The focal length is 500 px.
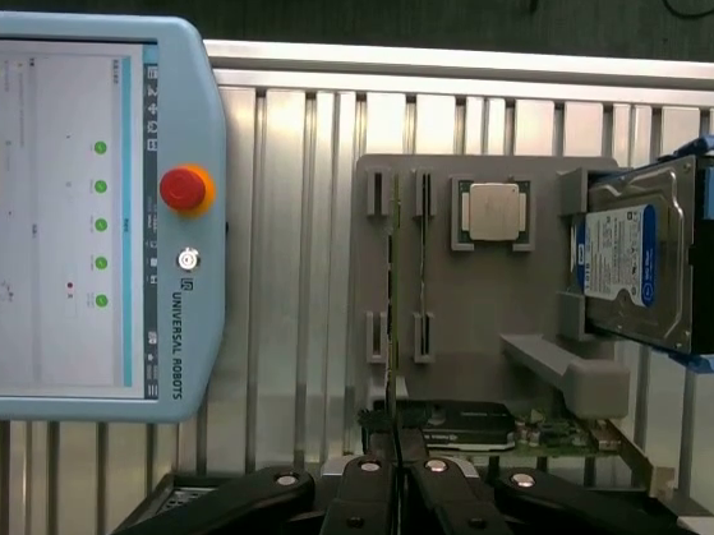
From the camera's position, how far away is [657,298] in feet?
0.90

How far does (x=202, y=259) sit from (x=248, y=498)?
0.29 m

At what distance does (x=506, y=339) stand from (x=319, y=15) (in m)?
1.11

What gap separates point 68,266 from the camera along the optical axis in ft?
1.23

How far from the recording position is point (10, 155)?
36.9 cm

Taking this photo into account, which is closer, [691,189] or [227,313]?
[691,189]

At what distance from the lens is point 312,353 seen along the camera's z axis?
1.329 feet

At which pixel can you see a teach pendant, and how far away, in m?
(79,212), 0.372 m

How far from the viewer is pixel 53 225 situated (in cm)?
37.3

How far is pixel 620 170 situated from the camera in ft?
1.15

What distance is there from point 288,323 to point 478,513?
0.33 m

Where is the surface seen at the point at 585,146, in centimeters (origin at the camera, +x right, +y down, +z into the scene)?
(18.4, -9.8, 39.8)

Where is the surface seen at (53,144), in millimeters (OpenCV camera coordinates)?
(-221, -89, 368)

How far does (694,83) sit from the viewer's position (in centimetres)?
40.0

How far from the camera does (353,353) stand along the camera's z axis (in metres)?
0.40

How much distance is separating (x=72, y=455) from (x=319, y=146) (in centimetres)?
32.3

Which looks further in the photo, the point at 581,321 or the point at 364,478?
the point at 581,321

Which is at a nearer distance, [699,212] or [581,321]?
[699,212]
